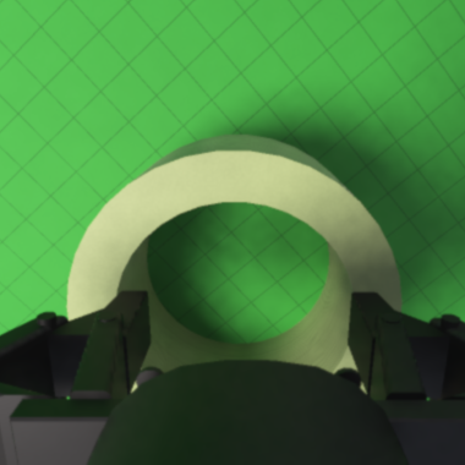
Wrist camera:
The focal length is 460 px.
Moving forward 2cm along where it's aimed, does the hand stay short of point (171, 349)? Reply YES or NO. YES
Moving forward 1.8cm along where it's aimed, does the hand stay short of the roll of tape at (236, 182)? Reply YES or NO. NO
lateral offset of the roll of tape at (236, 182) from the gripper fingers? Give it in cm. left by 0.4cm
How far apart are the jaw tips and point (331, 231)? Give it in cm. 3.6cm
